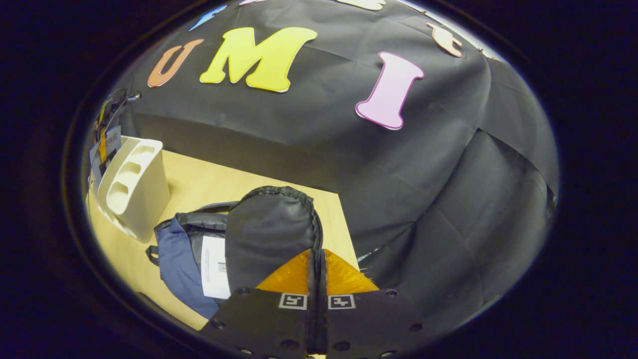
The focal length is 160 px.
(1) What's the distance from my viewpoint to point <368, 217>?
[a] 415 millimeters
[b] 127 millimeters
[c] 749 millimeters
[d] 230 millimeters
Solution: c
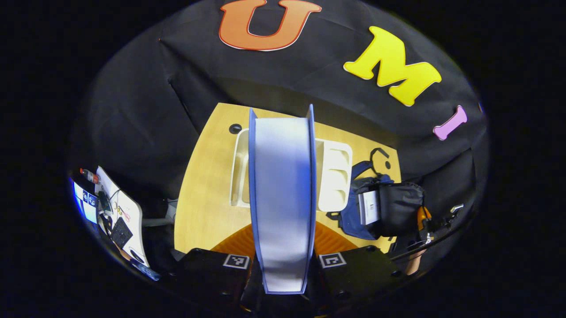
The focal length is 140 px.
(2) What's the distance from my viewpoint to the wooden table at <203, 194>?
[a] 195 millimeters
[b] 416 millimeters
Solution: b
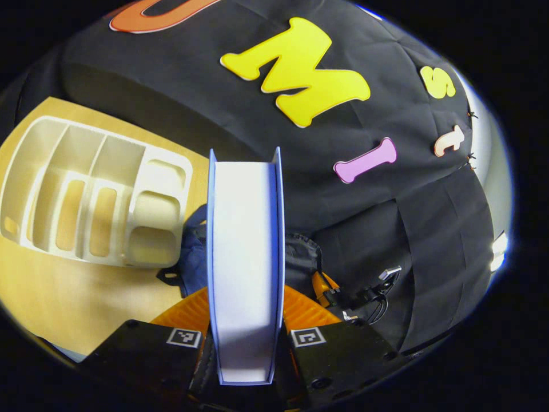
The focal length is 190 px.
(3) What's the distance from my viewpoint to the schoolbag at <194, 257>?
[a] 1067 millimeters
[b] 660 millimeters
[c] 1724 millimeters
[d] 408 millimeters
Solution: d
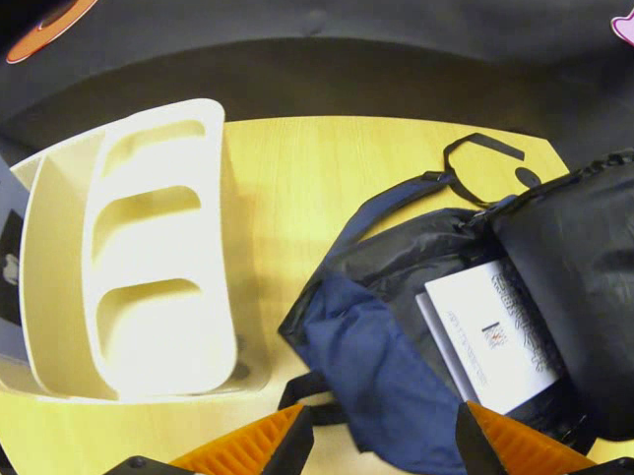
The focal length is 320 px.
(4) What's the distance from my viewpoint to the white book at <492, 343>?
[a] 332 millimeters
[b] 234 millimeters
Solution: b
